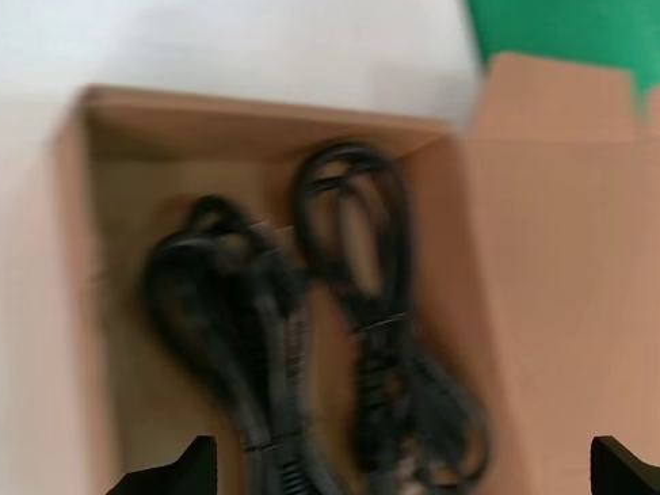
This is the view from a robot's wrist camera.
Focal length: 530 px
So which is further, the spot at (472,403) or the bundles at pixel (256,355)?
The spot at (472,403).

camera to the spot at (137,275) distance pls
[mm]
207mm.

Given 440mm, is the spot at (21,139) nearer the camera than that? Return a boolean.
True

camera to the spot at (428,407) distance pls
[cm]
24.2cm.

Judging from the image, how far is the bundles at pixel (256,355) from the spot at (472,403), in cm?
11.2cm.

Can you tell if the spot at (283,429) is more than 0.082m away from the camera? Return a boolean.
True

